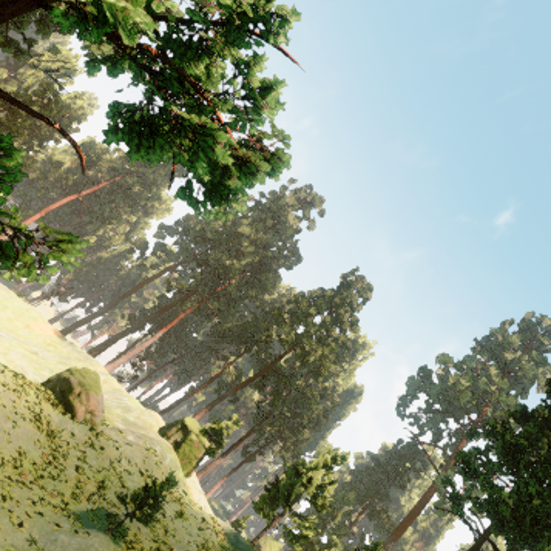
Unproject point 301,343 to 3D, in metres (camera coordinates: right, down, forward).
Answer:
(3.58, 8.13, 61.35)

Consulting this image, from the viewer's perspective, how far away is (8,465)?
1007 inches

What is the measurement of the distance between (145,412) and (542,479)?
109ft

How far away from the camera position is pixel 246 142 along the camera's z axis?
879 cm

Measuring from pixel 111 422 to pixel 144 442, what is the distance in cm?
347

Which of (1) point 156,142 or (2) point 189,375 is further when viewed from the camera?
(2) point 189,375

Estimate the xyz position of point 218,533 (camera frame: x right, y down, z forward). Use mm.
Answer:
(-3431, 16585, 33984)

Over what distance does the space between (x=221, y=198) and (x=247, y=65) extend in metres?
2.66

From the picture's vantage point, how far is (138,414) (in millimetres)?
45507

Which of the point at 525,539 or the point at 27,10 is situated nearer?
the point at 27,10

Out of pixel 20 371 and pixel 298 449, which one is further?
pixel 298 449

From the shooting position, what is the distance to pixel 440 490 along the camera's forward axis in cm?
6115

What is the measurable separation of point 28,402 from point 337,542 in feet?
142

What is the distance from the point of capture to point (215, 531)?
33.7 meters

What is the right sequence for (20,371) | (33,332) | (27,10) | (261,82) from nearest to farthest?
(261,82), (27,10), (20,371), (33,332)

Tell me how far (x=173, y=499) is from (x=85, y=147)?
5699cm

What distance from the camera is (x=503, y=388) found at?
7146 centimetres

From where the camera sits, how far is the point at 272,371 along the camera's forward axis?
67.1m

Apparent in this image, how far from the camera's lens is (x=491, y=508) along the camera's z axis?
26.1 metres

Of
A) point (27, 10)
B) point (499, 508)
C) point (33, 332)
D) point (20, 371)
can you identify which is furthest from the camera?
point (33, 332)

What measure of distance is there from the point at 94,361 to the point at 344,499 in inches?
1479

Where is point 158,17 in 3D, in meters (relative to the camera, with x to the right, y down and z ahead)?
(-1.86, -4.19, 7.99)

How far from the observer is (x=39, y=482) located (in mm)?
26308
